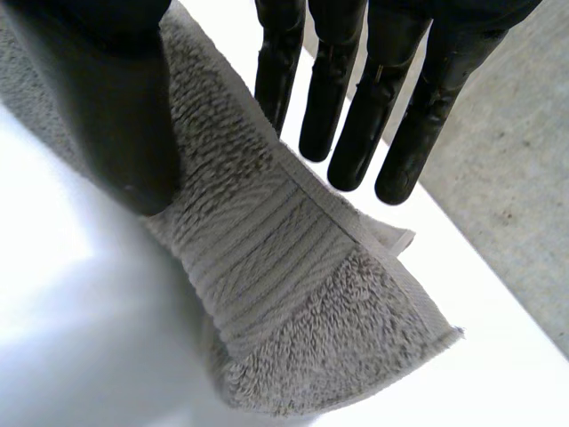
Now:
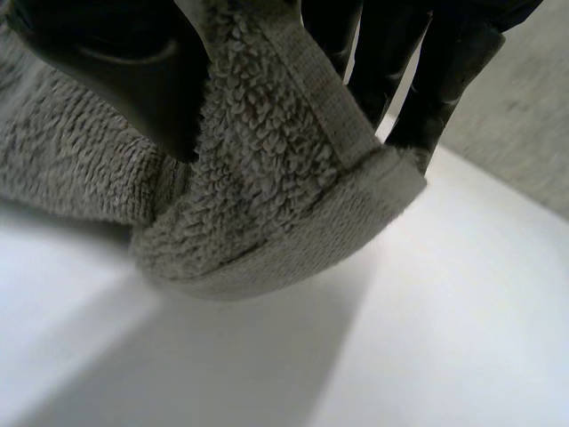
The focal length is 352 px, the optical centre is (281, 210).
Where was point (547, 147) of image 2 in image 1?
out of view
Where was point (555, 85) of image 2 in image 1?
out of view
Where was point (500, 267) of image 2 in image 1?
out of view
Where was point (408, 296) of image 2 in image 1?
out of view
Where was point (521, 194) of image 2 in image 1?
out of view
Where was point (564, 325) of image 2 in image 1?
out of view
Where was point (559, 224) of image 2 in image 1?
out of view
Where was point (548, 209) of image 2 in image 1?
out of view
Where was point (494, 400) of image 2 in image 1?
out of view
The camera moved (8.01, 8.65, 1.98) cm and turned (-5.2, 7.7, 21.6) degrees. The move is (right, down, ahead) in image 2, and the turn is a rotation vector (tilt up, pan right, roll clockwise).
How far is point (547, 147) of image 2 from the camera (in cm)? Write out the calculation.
Match in image 1: out of view, so can't triangulate
Depth: about 53.3 cm
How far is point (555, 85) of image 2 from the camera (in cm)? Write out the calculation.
Match in image 1: out of view, so can't triangulate
Depth: about 50.4 cm
